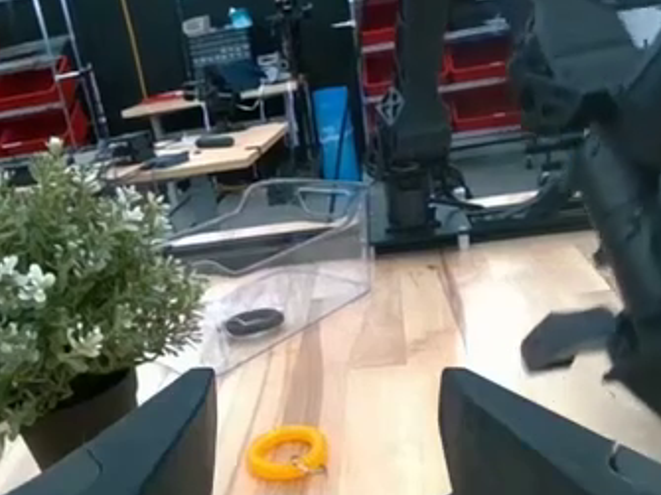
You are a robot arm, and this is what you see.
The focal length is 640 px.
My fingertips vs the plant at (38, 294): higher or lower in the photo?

Lower.

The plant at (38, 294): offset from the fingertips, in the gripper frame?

0.127 m to the left, then 0.055 m down, then 0.200 m forward.

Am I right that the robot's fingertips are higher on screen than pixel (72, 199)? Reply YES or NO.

NO.

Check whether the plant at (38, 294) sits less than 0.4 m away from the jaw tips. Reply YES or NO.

YES.

